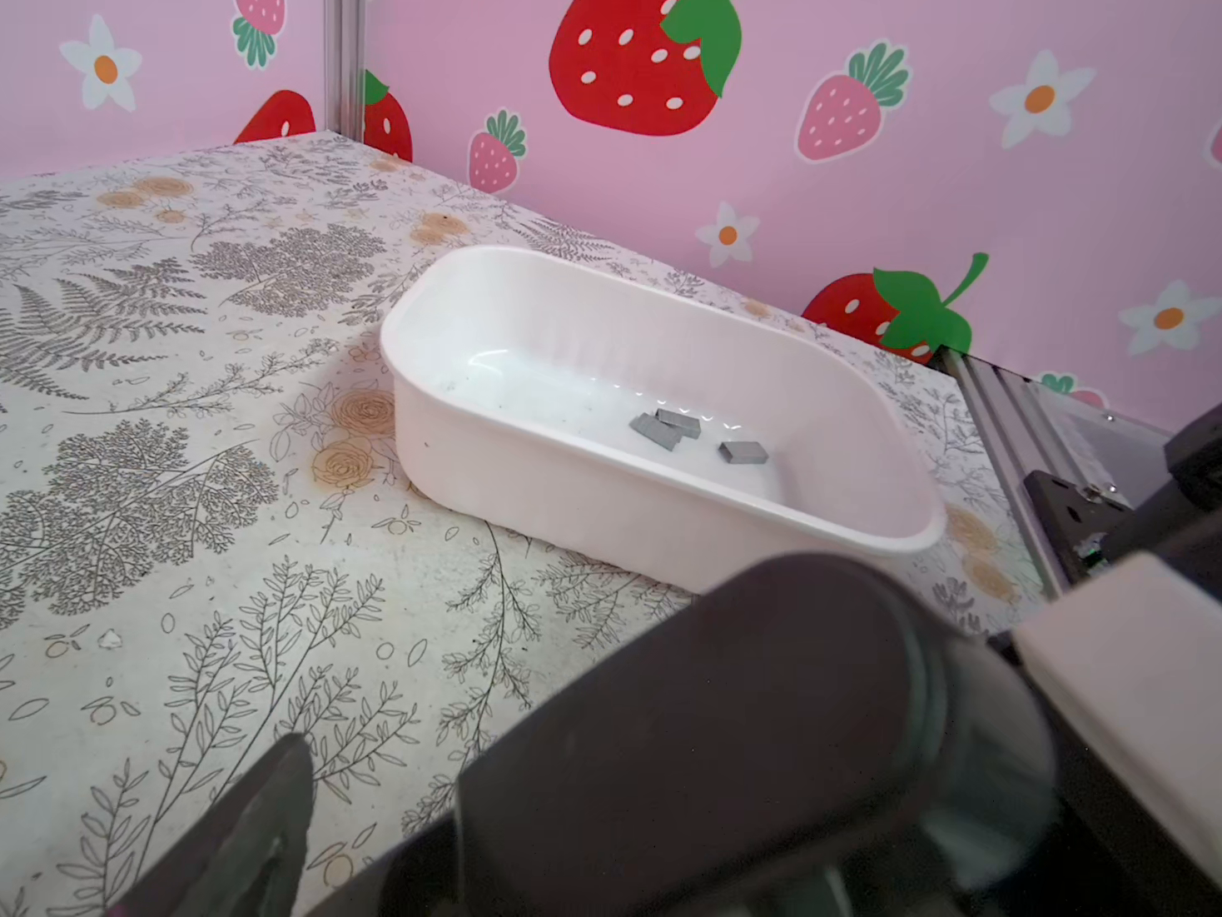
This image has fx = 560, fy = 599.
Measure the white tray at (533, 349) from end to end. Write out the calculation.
True size ≈ 23.2 cm
Opposite edges: (381, 344), (944, 528)
Apparent size = sqrt((944 - 381)^2 + (528 - 344)^2) = 592 px
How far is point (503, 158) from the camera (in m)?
0.656
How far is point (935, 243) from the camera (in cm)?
53.2
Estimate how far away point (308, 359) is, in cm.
31.7
